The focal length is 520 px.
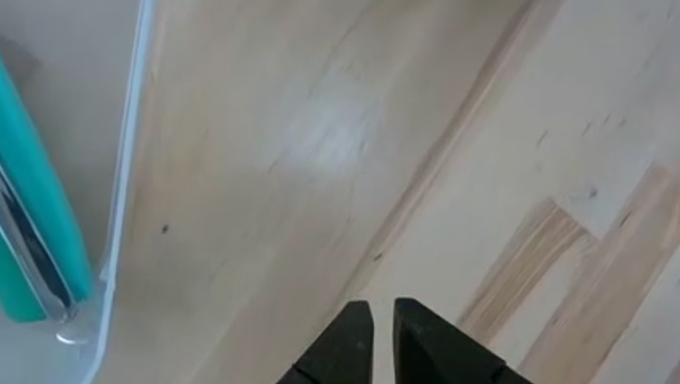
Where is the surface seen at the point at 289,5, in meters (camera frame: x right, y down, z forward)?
(-0.020, -0.071, 0.205)

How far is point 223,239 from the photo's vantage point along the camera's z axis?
0.674 feet

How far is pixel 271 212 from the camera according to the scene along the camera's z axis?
0.689 feet

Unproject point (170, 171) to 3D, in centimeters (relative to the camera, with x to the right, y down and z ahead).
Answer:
(-6.5, -0.7, 19.8)

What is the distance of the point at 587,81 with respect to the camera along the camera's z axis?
0.245 m

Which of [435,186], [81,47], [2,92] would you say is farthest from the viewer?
[435,186]

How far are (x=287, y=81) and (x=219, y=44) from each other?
0.094 feet

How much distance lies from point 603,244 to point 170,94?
21.1cm

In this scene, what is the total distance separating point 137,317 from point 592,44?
230 millimetres

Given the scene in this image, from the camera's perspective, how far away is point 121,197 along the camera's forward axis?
19.4 cm

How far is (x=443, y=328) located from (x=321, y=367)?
0.084 ft

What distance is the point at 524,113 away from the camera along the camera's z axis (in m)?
0.237

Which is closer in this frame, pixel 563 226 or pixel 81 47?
pixel 81 47

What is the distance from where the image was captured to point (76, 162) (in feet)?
0.618

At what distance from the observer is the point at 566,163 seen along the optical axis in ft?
0.806

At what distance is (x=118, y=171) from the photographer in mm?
193

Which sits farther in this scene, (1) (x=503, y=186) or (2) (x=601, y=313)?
(2) (x=601, y=313)
